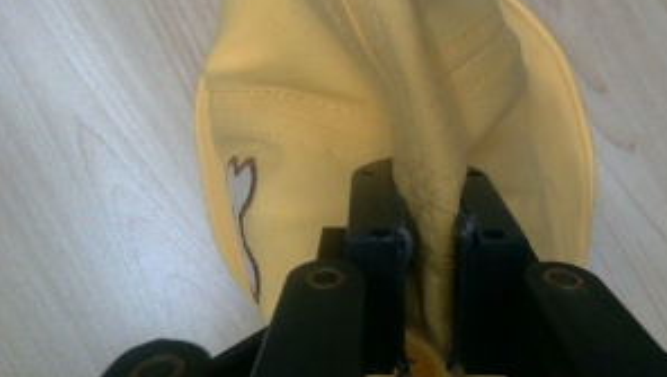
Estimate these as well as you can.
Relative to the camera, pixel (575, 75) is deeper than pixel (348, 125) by 0.112 m.
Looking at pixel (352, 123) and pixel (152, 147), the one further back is pixel (152, 147).
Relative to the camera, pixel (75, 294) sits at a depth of 0.221 m.
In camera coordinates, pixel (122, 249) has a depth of 0.222 m.
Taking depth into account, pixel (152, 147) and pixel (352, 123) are 0.130 m apart.
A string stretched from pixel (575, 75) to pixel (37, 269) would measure 0.266 m.
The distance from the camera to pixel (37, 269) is 0.220 m.
